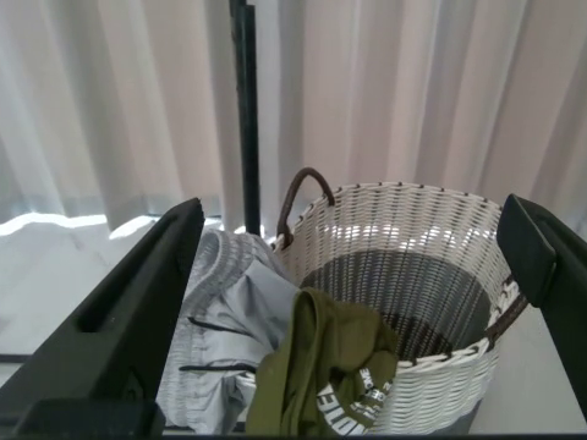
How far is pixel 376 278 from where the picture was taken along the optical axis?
0.79 metres

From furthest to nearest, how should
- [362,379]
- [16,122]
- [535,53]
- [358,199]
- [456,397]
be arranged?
1. [16,122]
2. [535,53]
3. [358,199]
4. [456,397]
5. [362,379]

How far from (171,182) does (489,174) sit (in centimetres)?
101.7

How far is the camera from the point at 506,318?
15.16 inches

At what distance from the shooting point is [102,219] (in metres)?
1.39

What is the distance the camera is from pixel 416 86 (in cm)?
108.0

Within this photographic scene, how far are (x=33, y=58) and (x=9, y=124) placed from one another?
0.816ft

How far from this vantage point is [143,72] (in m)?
1.15

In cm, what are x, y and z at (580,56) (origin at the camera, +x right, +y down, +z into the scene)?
(76.2, -43.5, 98.9)

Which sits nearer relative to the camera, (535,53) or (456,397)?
(456,397)

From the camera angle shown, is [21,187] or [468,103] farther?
[21,187]

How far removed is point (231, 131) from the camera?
1.18 metres

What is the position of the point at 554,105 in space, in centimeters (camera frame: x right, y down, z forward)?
(74.1, -32.4, 106.3)

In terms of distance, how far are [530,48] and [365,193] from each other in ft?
2.33

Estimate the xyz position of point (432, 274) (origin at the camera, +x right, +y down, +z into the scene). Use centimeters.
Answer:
(27.8, 10.9, 77.1)

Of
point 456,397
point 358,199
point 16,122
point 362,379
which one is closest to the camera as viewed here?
point 362,379

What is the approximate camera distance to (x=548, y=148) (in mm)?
1133

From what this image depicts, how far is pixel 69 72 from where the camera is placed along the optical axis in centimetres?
113.0

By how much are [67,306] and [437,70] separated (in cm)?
117.5

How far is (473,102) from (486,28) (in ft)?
0.62

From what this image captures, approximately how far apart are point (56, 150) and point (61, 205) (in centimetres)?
19.8

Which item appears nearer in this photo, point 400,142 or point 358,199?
point 358,199

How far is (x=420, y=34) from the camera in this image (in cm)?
101.3
